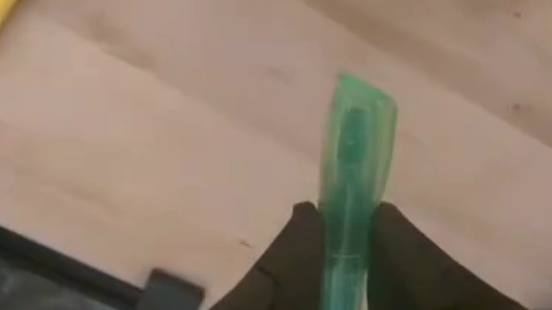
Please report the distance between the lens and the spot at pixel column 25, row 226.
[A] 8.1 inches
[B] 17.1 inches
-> [A]
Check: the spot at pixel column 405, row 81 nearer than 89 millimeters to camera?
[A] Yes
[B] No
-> [B]
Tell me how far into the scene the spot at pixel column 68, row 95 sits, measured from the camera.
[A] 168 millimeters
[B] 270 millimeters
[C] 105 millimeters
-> [A]
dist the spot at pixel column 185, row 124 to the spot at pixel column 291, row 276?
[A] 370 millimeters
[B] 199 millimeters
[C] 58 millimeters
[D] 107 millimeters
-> [D]
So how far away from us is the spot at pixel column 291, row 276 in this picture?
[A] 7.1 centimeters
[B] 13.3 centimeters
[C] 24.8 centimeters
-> [A]
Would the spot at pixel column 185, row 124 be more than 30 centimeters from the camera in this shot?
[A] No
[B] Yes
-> [A]
